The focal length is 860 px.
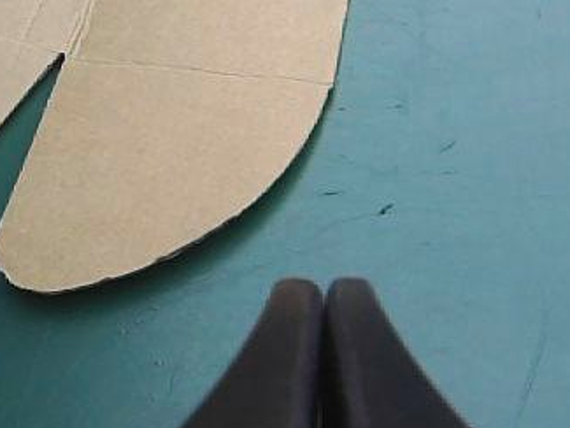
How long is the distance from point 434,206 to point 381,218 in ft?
0.059

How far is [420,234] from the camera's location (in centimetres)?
27.8

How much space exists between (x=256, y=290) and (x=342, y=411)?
18.1cm

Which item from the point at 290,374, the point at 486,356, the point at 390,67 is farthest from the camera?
the point at 390,67

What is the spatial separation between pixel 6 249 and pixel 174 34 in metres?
0.099

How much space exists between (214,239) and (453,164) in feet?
0.274

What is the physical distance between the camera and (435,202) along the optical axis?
28.4cm

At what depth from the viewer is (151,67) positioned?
1.031 ft

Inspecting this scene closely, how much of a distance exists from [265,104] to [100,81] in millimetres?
61

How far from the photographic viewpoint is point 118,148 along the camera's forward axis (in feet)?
0.977

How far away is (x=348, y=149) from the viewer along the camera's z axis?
0.294 m

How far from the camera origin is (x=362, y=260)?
0.275 m

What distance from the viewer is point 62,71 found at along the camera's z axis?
1.032 ft

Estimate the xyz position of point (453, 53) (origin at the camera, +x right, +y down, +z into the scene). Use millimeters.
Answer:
(62, -59, 313)

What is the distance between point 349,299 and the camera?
4.41 inches

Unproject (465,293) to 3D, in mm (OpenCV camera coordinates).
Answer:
(55, 24, 268)

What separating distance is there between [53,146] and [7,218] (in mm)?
29

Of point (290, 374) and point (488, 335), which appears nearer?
point (290, 374)

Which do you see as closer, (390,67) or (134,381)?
(134,381)

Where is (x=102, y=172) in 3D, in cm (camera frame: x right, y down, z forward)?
(-6.1, -1.4, 29.3)

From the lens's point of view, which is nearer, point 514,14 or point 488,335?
point 488,335

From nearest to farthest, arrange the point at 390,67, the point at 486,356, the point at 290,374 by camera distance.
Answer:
the point at 290,374, the point at 486,356, the point at 390,67

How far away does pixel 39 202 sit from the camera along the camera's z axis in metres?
0.289
